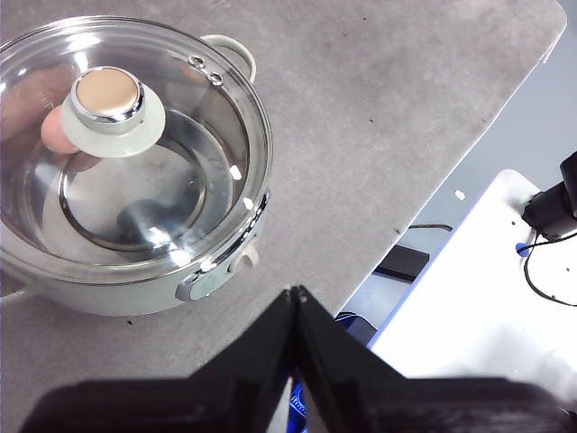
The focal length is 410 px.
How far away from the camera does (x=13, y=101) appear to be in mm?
327

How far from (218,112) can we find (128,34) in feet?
0.336

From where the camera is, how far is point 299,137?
53.1 cm

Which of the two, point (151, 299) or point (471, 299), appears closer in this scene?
point (151, 299)

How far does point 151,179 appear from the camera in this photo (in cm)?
44.5

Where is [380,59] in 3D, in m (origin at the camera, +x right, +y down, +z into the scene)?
(0.128, -0.237, 0.616)

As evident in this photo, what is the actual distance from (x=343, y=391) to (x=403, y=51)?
652 mm

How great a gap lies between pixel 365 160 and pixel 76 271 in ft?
1.218

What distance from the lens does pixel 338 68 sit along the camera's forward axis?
590mm

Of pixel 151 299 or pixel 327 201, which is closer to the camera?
pixel 151 299

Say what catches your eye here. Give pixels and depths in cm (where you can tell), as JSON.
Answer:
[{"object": "knob", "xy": [111, 108], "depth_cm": 27.2}, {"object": "pot", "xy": [118, 292], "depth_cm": 29.7}, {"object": "lid", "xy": [190, 135], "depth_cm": 43.1}, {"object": "egg", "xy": [57, 135]}]

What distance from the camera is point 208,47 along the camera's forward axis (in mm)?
382

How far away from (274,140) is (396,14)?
324 millimetres

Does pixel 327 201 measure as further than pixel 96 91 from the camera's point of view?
Yes

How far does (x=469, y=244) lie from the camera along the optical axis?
0.525 metres

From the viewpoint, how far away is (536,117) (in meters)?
1.712

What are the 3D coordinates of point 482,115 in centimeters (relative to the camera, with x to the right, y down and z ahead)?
(28.2, -15.2, 61.9)

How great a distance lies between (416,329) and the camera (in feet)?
1.532
